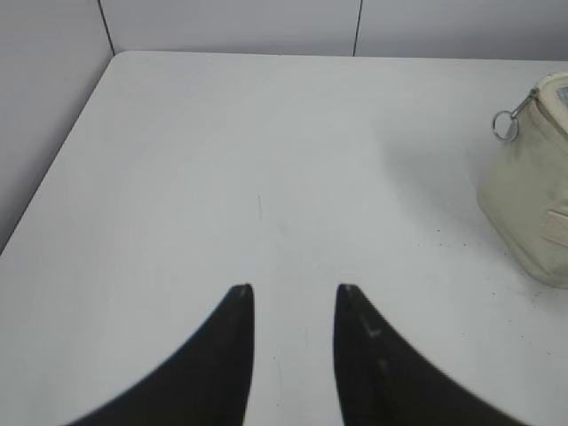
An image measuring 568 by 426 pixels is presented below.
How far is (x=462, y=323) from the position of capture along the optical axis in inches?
15.48

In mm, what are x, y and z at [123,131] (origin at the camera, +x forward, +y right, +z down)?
(559, -204, -85)

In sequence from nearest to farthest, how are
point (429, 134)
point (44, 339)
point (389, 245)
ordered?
point (44, 339)
point (389, 245)
point (429, 134)

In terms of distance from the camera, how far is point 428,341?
15.00 inches

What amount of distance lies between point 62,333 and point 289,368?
0.637 ft

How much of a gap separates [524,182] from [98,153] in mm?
464

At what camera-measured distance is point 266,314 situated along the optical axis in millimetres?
391

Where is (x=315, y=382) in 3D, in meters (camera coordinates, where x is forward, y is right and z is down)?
(0.352, 0.025, 0.147)

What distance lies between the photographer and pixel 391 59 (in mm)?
691

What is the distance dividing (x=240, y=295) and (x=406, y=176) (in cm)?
44.1

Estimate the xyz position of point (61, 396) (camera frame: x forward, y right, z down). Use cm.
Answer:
(33.8, -17.1, 15.2)

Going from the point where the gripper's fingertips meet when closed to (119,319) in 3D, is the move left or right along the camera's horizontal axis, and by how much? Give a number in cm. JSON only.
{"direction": "left", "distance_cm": 14.6}

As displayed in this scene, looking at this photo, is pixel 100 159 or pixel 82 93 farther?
pixel 82 93

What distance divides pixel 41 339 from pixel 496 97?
628mm

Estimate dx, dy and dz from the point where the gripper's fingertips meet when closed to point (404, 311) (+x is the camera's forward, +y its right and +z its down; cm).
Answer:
(27.8, 10.7, 7.2)

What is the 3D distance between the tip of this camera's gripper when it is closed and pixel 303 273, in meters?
0.303

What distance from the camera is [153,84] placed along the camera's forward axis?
0.630 meters

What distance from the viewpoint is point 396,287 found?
41.5 centimetres

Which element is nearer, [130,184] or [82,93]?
[130,184]

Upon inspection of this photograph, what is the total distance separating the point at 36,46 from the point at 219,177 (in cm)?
25.9

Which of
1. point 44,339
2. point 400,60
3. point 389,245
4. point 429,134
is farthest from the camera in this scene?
point 400,60

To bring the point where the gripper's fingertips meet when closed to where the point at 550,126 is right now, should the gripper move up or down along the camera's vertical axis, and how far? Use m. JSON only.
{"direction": "up", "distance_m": 0.092}

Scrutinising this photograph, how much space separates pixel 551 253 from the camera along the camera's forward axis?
395 mm

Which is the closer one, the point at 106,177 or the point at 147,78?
the point at 106,177

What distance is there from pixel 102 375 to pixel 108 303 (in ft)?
0.213

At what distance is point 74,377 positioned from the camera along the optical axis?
0.348 meters

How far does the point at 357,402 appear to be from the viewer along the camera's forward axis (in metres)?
0.090
